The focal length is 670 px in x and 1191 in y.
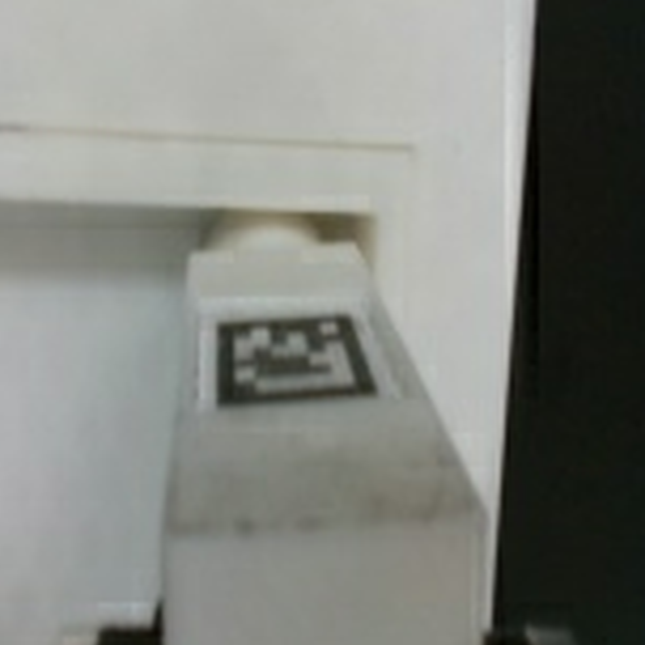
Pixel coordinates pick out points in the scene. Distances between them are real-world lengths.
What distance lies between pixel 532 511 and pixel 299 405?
0.370 ft

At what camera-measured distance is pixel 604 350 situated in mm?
168

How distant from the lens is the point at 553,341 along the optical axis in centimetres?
16.6

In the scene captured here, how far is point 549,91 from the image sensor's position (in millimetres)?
156

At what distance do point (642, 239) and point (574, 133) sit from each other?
0.076ft

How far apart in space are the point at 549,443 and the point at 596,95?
0.048 m

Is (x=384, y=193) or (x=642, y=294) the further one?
(x=642, y=294)

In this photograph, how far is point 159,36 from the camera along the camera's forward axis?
0.115 meters

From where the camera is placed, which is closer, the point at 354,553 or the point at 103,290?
the point at 354,553

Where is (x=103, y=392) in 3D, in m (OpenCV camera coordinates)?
(-0.050, 0.009, 0.151)

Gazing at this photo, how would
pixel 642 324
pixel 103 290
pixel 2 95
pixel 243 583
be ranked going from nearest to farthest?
1. pixel 243 583
2. pixel 2 95
3. pixel 103 290
4. pixel 642 324

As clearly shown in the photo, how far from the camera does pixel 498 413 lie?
13.6 cm

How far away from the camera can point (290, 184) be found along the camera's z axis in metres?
0.123

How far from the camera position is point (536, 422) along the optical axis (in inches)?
6.65

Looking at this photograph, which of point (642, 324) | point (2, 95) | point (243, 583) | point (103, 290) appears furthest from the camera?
point (642, 324)

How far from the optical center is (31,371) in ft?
0.486

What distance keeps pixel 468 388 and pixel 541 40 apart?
0.051 metres

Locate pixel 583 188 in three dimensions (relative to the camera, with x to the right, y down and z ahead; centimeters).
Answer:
(6.0, -1.7, 16.0)

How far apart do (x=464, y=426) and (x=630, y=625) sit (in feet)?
0.252

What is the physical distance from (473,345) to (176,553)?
8.4 cm

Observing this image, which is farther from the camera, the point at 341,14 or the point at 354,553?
the point at 341,14

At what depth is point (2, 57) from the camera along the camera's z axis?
0.112m

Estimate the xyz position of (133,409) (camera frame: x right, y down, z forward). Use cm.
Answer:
(-4.4, 1.1, 15.3)
